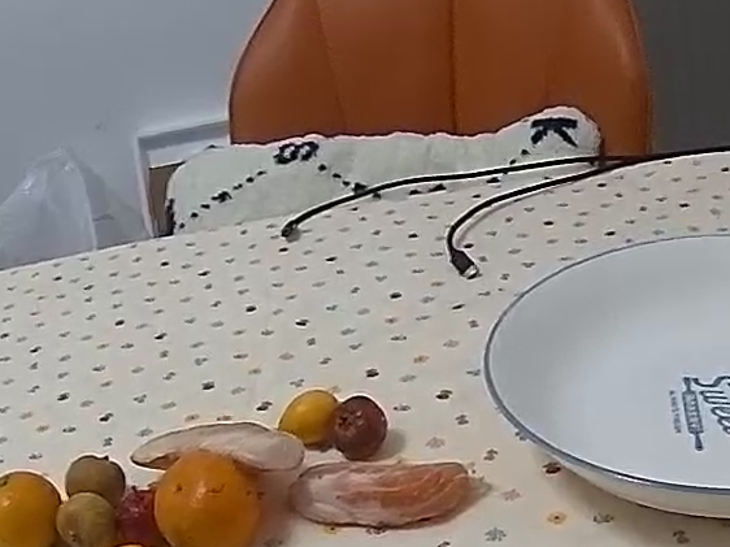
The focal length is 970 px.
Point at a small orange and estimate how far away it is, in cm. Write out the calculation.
Position in the image: (205, 506)
Edge pixels: (155, 506), (260, 506)
Apparent size = 260 - 155 = 105 px
Real size ~ 4.2 cm
Depth = focal length * real size / apparent size = 970 * 4.2 / 105 = 38.8 cm
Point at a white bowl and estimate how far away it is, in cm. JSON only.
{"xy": [718, 370], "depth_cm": 42.5}
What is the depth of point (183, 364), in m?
0.539
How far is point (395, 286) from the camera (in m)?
0.576
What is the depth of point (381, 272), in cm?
59.4
